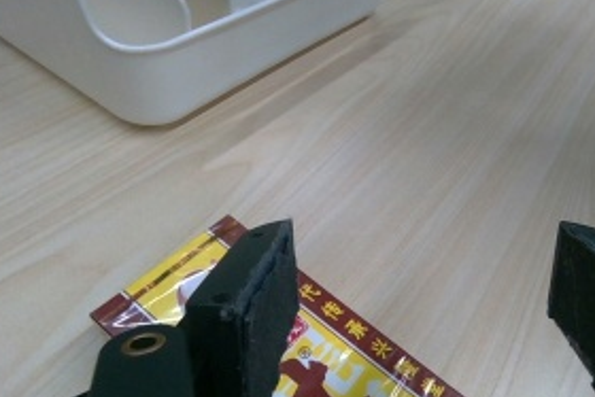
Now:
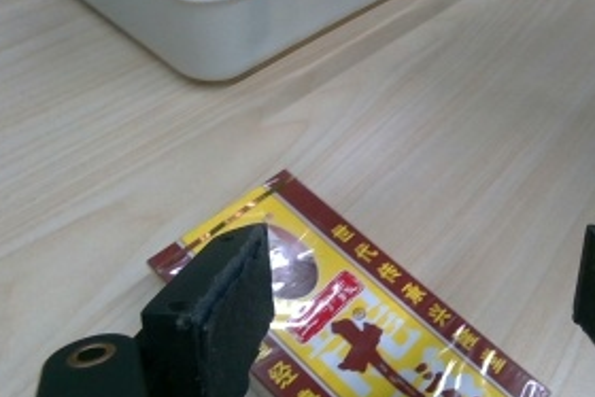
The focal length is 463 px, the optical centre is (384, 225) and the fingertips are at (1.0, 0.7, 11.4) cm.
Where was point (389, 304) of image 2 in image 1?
[333, 341]
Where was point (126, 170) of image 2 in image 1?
[65, 221]
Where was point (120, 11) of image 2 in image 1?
[55, 59]
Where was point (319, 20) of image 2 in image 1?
[260, 63]
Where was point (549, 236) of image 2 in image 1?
[483, 264]
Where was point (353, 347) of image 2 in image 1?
[300, 385]
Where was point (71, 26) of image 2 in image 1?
[2, 73]
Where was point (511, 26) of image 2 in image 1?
[443, 64]
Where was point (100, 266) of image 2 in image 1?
[40, 321]
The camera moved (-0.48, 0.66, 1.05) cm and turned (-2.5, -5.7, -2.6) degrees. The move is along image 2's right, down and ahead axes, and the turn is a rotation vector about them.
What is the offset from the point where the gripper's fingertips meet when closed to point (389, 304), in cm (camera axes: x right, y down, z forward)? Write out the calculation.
Same point in image 1: (333, 341)
Lens distortion: small
Without the rotation = (333, 341) rotated by (2.5, 5.7, 2.6) degrees = (375, 318)
Parallax in x = 375 - 389 = -14 px
Pixels from centre = 375 - 384 = -9 px
Depth = (focal length * move right - pixels from centre * move ahead) / parallax = (463 * (-0.48) - (-9) * 1.05) / (-14) = (-222.24 - (-9.45)) / (-14) = -212.79 / (-14) = 15.2 cm
Right of the camera = (x - centre x) * depth / focal length = (389 - 384) * 15.2 / 463 = 0.2 cm
Down from the camera = (y - centre y) * depth / focal length = (304 - 225) * 15.2 / 463 = 2.6 cm
From the fingertips = (right, down, depth) - fingertips = (0.2, 2.6, 15.2) - (1.0, 0.7, 11.4) = (-0.8, 1.9, 3.8) cm
Between the fingers? no
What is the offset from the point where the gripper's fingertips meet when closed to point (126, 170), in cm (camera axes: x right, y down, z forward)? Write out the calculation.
Same point in image 1: (65, 221)
Lens distortion: small
Without the rotation = (65, 221) rotated by (2.5, 5.7, 2.6) degrees = (129, 189)
Parallax in y = 189 - 170 = 19 px
Pixels from centre = 189 - 225 = -36 px
Depth = (focal length * move down - pixels from centre * move ahead) / parallax = (463 * 0.66 - (-36) * 1.05) / 19 = (305.58 - (-37.8)) / 19 = 343.38 / 19 = 18.1 cm
Right of the camera = (x - centre x) * depth / focal length = (126 - 384) * 18.1 / 463 = -10.1 cm
Down from the camera = (y - centre y) * depth / focal length = (170 - 225) * 18.1 / 463 = -2.2 cm
From the fingertips = (right, down, depth) - fingertips = (-10.1, -2.2, 18.1) - (1.0, 0.7, 11.4) = (-11.1, -2.9, 6.7) cm
Between the fingers? no
